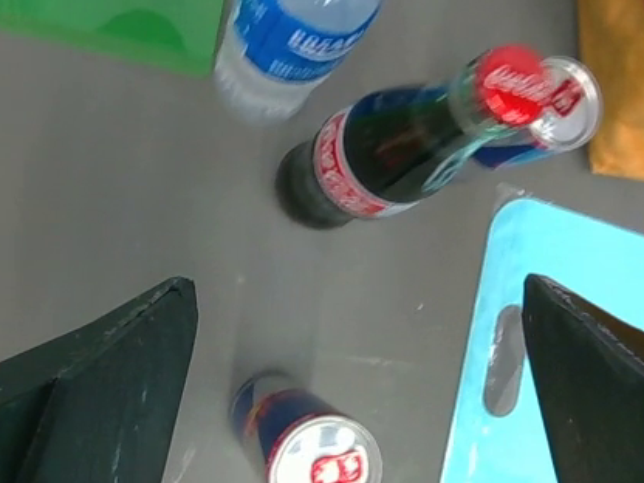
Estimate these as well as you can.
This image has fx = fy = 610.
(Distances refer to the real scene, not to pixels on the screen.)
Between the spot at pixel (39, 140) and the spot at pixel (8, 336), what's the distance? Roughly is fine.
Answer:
Roughly 12 centimetres.
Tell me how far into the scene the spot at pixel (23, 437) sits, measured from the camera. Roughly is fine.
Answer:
That's 8 centimetres.
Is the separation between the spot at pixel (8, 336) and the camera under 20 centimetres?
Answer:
No.
